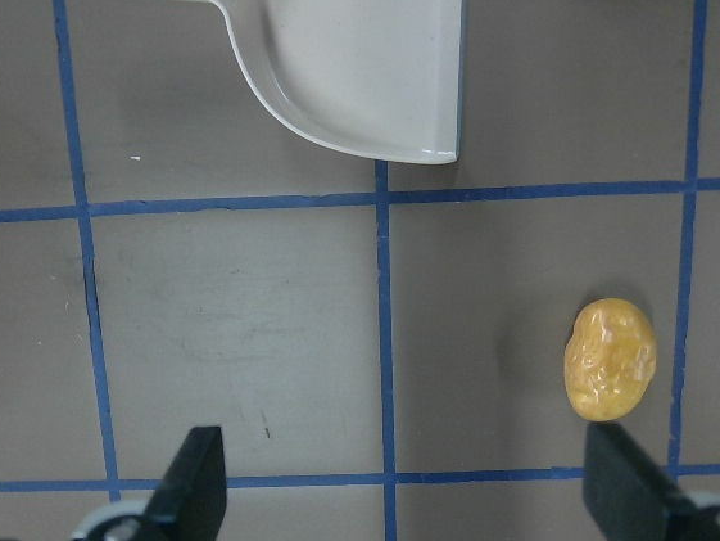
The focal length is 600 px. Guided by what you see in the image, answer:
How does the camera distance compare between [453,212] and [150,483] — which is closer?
[453,212]

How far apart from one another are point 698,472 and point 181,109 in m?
0.52

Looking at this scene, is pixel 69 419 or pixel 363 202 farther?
pixel 69 419

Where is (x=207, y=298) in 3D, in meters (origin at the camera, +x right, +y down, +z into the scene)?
(-0.124, 0.023, 0.488)

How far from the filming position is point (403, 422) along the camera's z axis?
500 mm

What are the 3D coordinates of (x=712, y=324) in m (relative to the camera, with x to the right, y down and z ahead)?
(0.285, 0.044, 0.482)

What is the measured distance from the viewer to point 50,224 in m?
0.48

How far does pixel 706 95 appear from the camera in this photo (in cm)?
45.4

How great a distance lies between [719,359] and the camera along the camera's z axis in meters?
0.49

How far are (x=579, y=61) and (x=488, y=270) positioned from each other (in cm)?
17.1

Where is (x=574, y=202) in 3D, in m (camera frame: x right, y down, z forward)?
(0.167, -0.053, 0.469)

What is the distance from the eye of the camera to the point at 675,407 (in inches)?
19.46

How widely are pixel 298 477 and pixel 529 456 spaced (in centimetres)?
19.7

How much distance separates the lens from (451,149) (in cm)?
46.2

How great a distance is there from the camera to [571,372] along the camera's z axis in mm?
455

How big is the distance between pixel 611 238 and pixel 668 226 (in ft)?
0.14

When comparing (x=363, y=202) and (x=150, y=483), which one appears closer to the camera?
(x=363, y=202)

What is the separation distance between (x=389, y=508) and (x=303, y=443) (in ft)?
0.31

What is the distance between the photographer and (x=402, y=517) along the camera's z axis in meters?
0.51

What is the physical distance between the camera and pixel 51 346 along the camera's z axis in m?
0.50

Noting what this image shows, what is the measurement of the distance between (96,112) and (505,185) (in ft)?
1.06
